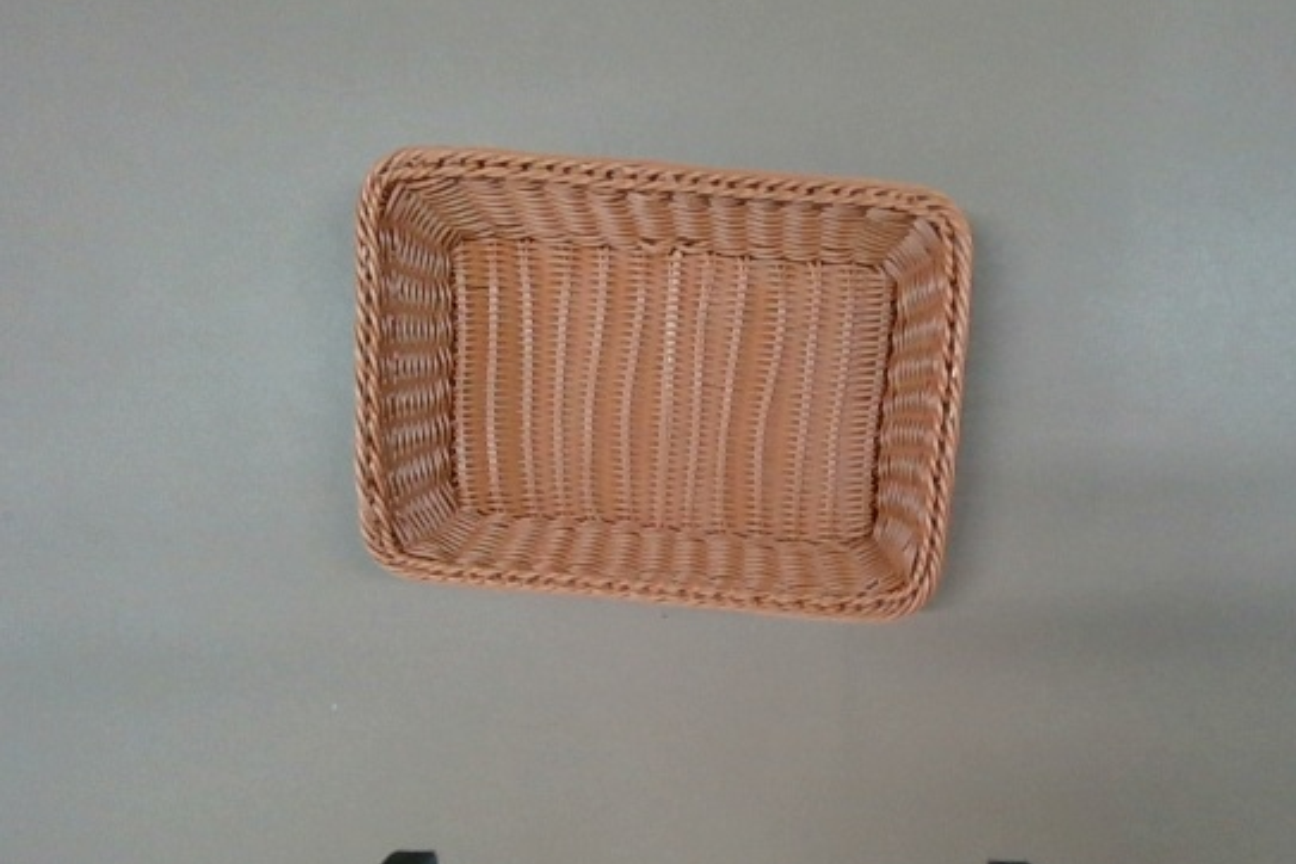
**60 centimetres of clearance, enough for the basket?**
Yes.

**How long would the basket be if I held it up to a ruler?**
34.7 centimetres.

